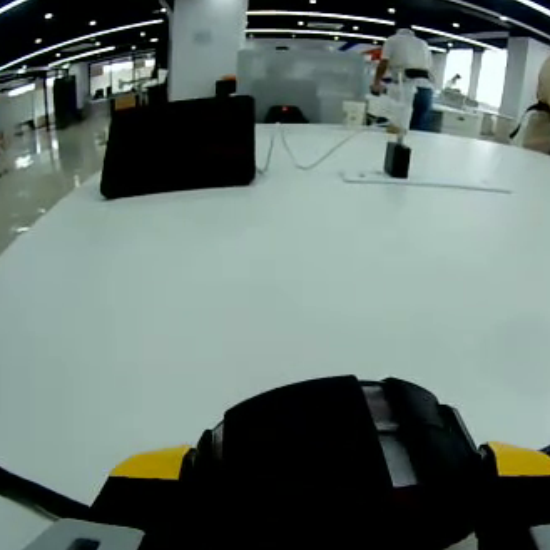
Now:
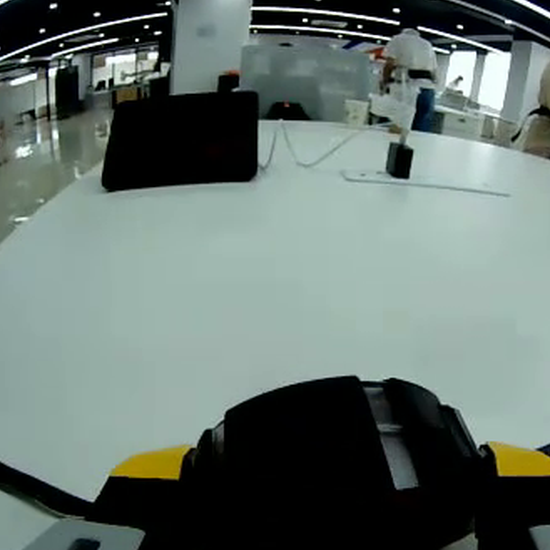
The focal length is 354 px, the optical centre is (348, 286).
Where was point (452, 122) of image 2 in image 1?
[450, 121]
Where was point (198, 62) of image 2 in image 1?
[195, 68]
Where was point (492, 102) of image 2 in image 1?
[490, 100]
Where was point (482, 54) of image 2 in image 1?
[478, 51]
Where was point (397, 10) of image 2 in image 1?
[392, 11]
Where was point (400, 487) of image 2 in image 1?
[398, 485]
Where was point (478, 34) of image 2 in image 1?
[474, 31]
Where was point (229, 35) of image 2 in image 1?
[225, 40]
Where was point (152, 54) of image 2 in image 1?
[149, 61]
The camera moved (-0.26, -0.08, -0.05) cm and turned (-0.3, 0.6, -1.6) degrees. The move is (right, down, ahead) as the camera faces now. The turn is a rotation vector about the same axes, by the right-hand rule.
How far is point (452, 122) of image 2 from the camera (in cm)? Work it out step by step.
In image 1: (450, 121)
Lens distortion: too large to triangulate
Depth by eye ~ 337.9 cm
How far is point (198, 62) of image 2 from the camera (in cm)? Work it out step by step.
In image 1: (195, 68)
Lens distortion: too large to triangulate
Depth by eye ~ 392.3 cm
